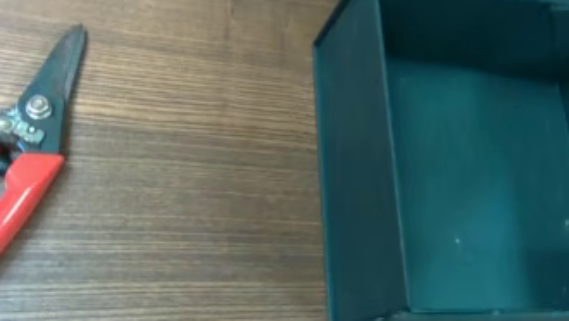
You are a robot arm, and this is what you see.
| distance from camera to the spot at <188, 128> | 31.5 centimeters. |
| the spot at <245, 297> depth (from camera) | 29.0 centimeters. |
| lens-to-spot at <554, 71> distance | 39.7 centimeters. |
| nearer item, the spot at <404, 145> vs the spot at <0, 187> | The spot at <0, 187>. |
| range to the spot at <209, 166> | 31.0 centimeters. |
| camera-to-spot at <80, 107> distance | 30.0 centimeters. |
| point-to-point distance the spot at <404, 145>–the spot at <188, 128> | 13.5 centimeters. |
